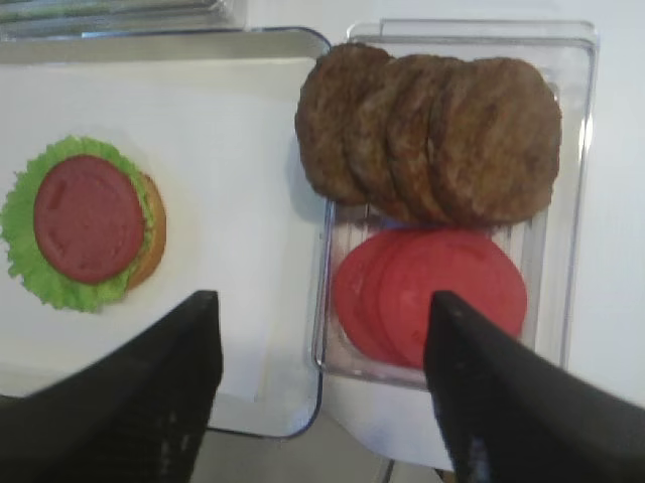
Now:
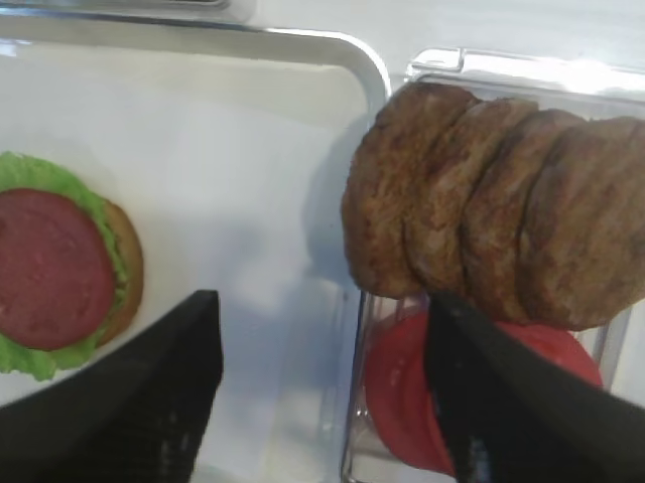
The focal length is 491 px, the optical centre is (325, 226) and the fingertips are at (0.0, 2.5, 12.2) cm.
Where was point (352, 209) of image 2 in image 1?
[301, 121]
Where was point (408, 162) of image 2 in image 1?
[341, 91]
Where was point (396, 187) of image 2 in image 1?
[333, 108]
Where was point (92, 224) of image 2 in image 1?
[128, 182]
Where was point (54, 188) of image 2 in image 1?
[102, 156]
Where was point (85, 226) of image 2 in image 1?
[123, 183]
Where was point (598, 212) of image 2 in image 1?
[484, 123]
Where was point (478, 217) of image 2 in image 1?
[394, 129]
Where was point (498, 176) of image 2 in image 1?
[406, 98]
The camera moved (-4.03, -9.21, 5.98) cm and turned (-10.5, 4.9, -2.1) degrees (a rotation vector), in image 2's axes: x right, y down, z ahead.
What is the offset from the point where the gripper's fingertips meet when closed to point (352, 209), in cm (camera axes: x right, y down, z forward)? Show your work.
In image 1: (301, 121)
Lens distortion: small
Corrected for the turn = (301, 121) rotated by (10.5, -4.9, 2.1) degrees = (262, 19)
Shift in y = 19 - 209 = -190 px
Pixels from centre = 19 - 226 = -207 px
Depth = (focal length · move down - pixels from centre · move ahead) / shift = (491 · (-9.21) - (-207) · 5.98) / (-190) = (-4522.11 - (-1237.86)) / (-190) = -3284.25 / (-190) = 17.3 cm
Right of the camera = (x - centre x) · depth / focal length = (352 - 325) · 17.3 / 491 = 1.0 cm
Down from the camera = (y - centre y) · depth / focal length = (209 - 226) · 17.3 / 491 = -0.6 cm
Offset = (right, down, depth) - fingertips = (1.0, -0.6, 17.3) - (0.0, 2.5, 12.2) = (1.0, -3.1, 5.1) cm
If I closed now, would that point be between the fingertips? no
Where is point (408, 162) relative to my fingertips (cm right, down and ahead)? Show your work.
In image 1: (341, 91)
Lens distortion: small
Corrected for the turn = (341, 91) rotated by (10.5, -4.9, 2.1) degrees = (306, -12)
Shift in y = -12 - 162 = -174 px
Pixels from centre = -12 - 226 = -238 px
Depth = (focal length · move down - pixels from centre · move ahead) / shift = (491 · (-9.21) - (-238) · 5.98) / (-174) = (-4522.11 - (-1423.24)) / (-174) = -3098.87 / (-174) = 17.8 cm
Right of the camera = (x - centre x) · depth / focal length = (408 - 325) · 17.8 / 491 = 3.0 cm
Down from the camera = (y - centre y) · depth / focal length = (162 - 226) · 17.8 / 491 = -2.3 cm
Offset = (right, down, depth) - fingertips = (3.0, -2.3, 17.8) - (0.0, 2.5, 12.2) = (3.0, -4.8, 5.6) cm
If I closed now, would that point be between the fingertips? no
